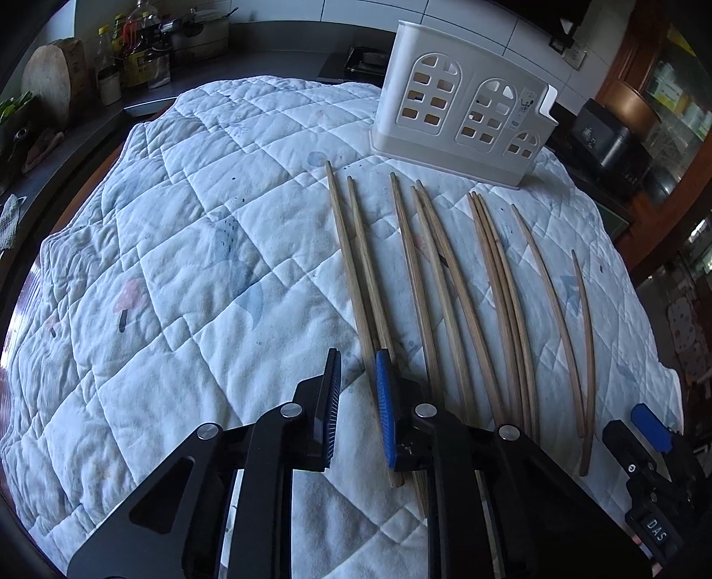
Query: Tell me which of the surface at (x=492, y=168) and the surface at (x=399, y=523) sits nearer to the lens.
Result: the surface at (x=399, y=523)
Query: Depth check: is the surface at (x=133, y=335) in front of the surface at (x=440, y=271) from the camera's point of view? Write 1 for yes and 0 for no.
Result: 1
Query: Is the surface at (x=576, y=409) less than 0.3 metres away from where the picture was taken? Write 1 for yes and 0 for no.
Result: 1
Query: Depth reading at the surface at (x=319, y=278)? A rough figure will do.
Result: about 0.16 metres
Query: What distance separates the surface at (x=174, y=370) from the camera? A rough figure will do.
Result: about 0.12 metres
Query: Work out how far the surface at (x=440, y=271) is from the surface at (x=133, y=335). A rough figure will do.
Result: about 0.20 metres
